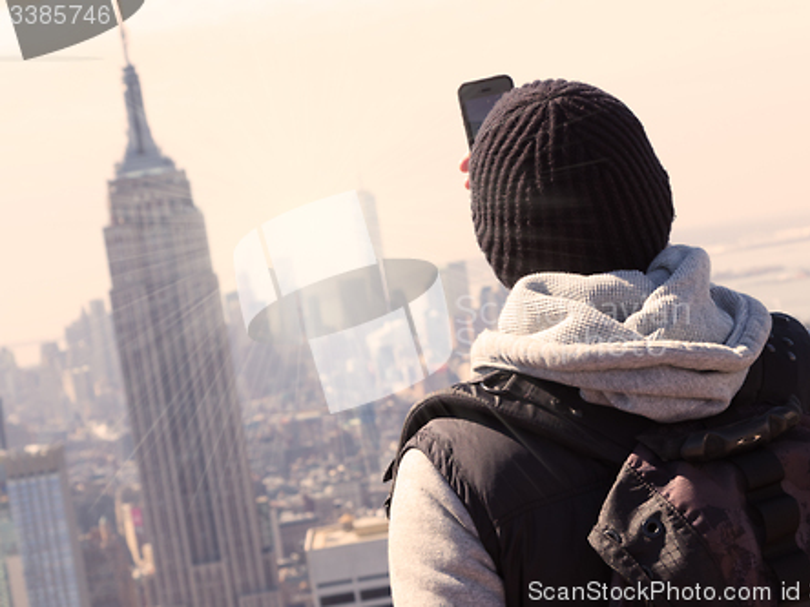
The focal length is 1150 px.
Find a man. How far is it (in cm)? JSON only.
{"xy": [588, 350], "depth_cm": 102.4}
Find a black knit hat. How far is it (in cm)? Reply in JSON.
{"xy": [566, 185], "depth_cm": 110.6}
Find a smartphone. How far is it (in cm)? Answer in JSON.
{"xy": [480, 101], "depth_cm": 150.3}
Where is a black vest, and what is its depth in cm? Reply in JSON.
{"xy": [577, 465], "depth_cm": 105.1}
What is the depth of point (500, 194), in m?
1.123
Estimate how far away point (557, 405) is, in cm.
106.0
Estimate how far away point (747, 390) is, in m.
1.111
